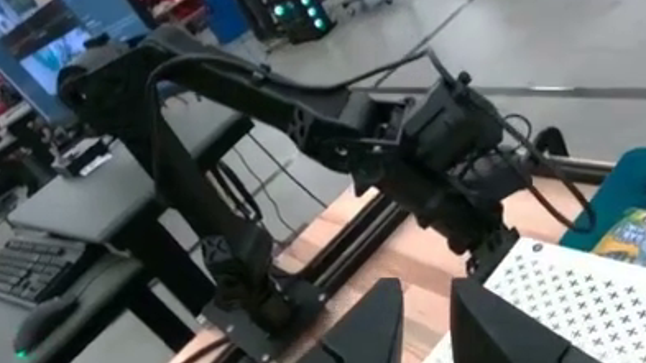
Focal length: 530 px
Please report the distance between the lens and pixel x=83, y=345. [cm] about 97.6 cm
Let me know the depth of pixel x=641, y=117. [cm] about 211.8 cm
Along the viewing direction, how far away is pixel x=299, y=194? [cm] about 300.9 cm
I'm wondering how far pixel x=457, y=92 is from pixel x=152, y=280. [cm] about 81.5 cm
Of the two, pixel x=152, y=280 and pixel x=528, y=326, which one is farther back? pixel x=152, y=280
